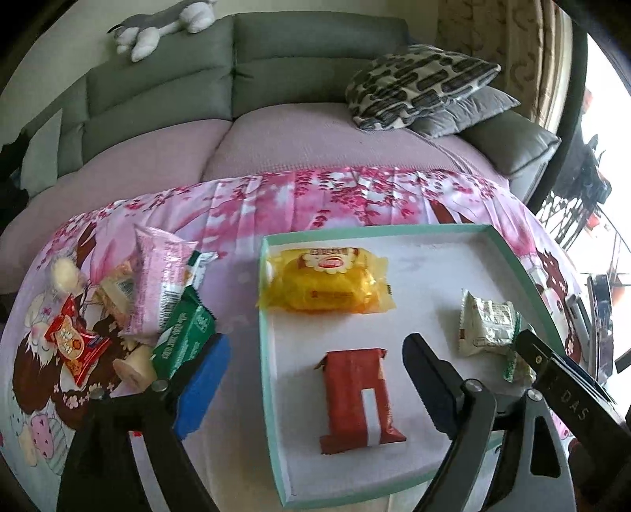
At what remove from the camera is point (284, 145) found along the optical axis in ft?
1.460

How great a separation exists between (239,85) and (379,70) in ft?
1.767

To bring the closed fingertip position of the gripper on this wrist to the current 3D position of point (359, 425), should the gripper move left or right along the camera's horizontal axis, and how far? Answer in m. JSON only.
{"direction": "right", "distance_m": 0.028}

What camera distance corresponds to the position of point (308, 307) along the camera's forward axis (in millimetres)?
189

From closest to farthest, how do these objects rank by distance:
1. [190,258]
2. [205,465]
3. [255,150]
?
1. [205,465]
2. [190,258]
3. [255,150]

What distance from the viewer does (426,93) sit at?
15.79 inches

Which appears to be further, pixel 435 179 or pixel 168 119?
pixel 168 119

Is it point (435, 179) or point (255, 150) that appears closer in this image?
point (435, 179)

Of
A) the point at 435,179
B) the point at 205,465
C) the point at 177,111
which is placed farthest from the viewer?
the point at 177,111

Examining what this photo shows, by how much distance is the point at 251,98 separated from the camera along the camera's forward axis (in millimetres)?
713

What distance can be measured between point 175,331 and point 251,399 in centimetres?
7.8

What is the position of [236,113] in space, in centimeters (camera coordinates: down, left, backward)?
(-60.5, 29.7, -75.1)

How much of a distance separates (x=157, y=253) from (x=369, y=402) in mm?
193

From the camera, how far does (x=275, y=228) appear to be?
27.9cm

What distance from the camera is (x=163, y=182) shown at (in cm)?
40.2

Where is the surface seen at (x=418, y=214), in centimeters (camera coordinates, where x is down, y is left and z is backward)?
(-7.8, -14.4, -30.7)

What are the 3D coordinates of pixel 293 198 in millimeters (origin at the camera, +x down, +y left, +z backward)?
(-97, 28, -315)

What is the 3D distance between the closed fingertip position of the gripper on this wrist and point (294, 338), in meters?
0.070

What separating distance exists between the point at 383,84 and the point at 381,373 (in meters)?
0.610

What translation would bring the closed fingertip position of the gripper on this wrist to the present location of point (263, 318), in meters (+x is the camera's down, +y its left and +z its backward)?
(0.002, 0.039, -0.050)

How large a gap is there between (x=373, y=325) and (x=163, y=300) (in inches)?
6.96

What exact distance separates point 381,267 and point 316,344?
8.6 centimetres

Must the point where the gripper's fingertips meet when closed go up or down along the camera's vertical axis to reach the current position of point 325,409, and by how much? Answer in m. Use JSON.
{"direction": "down", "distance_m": 0.067}

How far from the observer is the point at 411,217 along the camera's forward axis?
0.992 feet

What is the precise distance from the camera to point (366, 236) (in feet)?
0.818

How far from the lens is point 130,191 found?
0.379 meters

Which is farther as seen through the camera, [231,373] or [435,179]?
[435,179]
